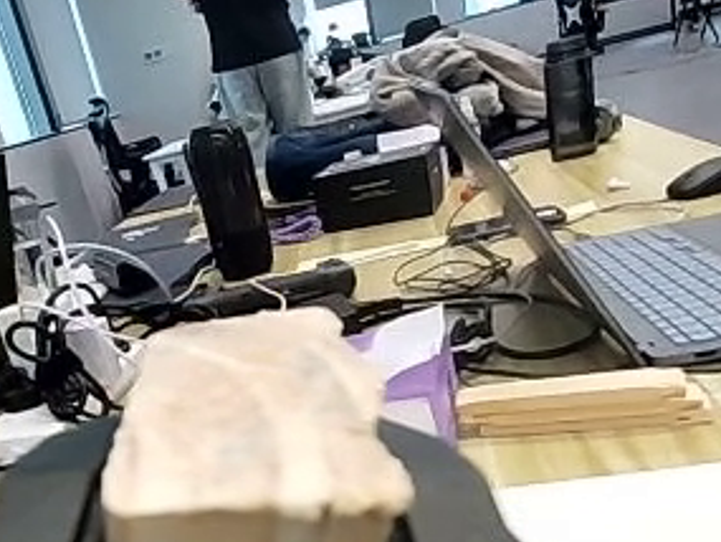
From the lens, point (x=691, y=540) is about 13 inches away.
When point (x=110, y=525) and point (x=573, y=459) are compared by camera distance, the farther is point (x=573, y=459).
The distance from the camera to point (x=398, y=254) exceeds that to point (x=542, y=416) by 15 inches.
A straight line from point (x=254, y=287) to point (x=573, y=459) would be 16 inches long.
The z-distance from the camera to point (x=297, y=282) is 30 inches.
